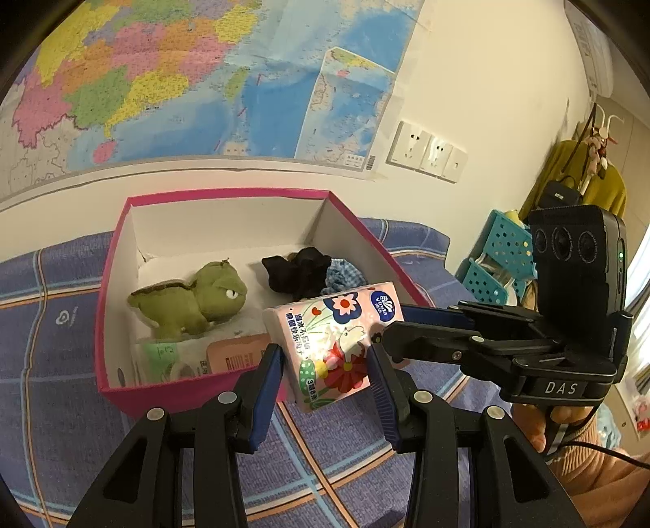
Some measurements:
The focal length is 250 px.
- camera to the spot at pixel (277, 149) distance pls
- The spot at pixel (277, 149) sits about 31.2 cm away.
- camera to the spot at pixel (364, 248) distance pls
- The spot at pixel (364, 248) sits about 31.8 cm away.
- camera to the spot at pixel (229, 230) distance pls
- The spot at pixel (229, 230) sits about 33.4 cm away.
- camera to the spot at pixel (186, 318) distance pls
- The spot at pixel (186, 318) sits about 21.2 cm away.
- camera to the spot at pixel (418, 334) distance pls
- The spot at pixel (418, 334) sits about 11.2 cm away.
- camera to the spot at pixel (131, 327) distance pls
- The spot at pixel (131, 327) sits about 19.9 cm away.
